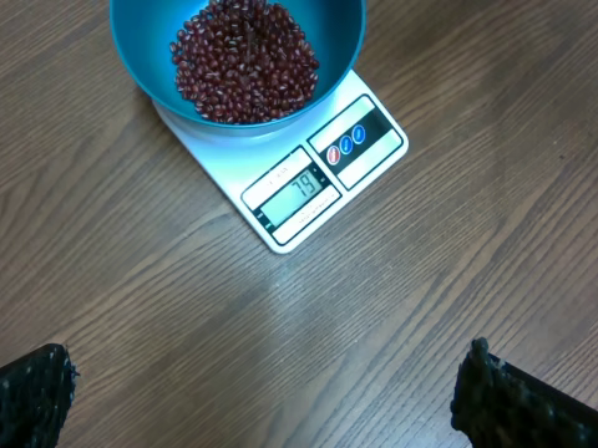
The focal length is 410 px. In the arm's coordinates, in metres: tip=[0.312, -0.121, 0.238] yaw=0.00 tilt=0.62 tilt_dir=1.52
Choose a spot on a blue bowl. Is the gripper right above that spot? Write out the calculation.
Blue bowl: pixel (148, 20)
Where the gripper would land: (258, 312)
Error right in the image ≈ -0.085 m
Error up in the image ≈ 0.214 m
Image right, in the arm's axes = (cos(yaw), sin(yaw)) = (cos(0.00), sin(0.00)) = (1.000, 0.000)
Image up, in the arm's axes = (-sin(yaw), cos(yaw)) = (0.000, 1.000)
Move = error right * image right + error up * image up = -0.085 * (1.000, 0.000) + 0.214 * (0.000, 1.000) = (-0.085, 0.214) m
Goal = tip + move = (0.312, -0.121) + (-0.085, 0.214) = (0.227, 0.093) m
Distance to move = sqrt((-0.085)^2 + 0.214^2) = 0.230 m
Lined up (within 0.02 m)? 0.230 >= 0.02, so no
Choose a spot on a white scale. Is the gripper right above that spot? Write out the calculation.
White scale: pixel (292, 169)
Where the gripper would land: (258, 312)
Error right in the image ≈ 0.026 m
Error up in the image ≈ 0.117 m
Image right, in the arm's axes = (cos(yaw), sin(yaw)) = (cos(0.00), sin(0.00)) = (1.000, 0.000)
Image up, in the arm's axes = (-sin(yaw), cos(yaw)) = (0.000, 1.000)
Move = error right * image right + error up * image up = 0.026 * (1.000, 0.000) + 0.117 * (0.000, 1.000) = (0.026, 0.117) m
Goal = tip + move = (0.312, -0.121) + (0.026, 0.117) = (0.338, -0.004) m
Distance to move = sqrt(0.026^2 + 0.117^2) = 0.120 m
Lined up (within 0.02 m)? 0.120 >= 0.02, so no
